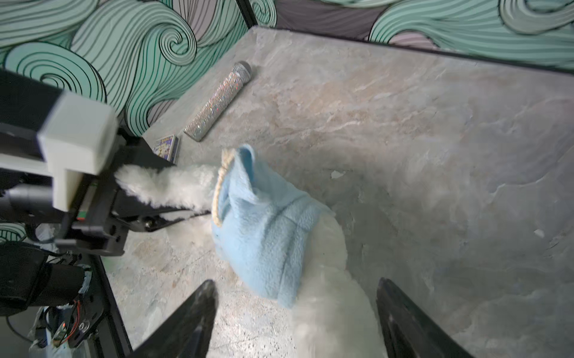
- TCP correction for the white furry limb at (335, 323) (centimeters): right: 2.8 and down: 5.4
- the white furry limb at (335, 323) offset from the gripper tips along pointing direction (centimeters): 1.6
